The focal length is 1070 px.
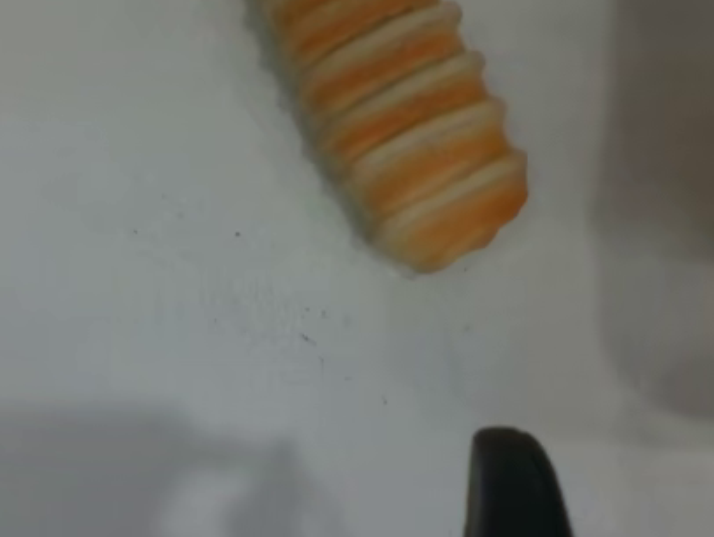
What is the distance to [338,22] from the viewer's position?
0.308 meters

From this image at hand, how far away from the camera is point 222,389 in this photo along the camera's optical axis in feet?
1.051

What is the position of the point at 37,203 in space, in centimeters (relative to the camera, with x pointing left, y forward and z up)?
(9.6, 32.1, 2.0)

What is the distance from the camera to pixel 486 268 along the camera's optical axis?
0.346m

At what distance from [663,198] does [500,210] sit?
78 mm

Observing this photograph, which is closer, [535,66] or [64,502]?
[64,502]

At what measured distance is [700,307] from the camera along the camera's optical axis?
359mm

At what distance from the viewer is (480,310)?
34.3 cm

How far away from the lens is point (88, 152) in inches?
12.91

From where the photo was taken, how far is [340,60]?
1.010 ft

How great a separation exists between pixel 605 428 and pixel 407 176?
10.5cm

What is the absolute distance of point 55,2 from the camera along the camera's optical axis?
33.6 centimetres

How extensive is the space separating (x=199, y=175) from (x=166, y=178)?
0.010m

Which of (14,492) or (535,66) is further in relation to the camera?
(535,66)

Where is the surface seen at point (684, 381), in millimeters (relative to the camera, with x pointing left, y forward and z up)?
(-105, 352, -36)

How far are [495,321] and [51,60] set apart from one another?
16.1cm

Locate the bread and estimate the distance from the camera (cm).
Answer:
(377, 55), 30.8 cm
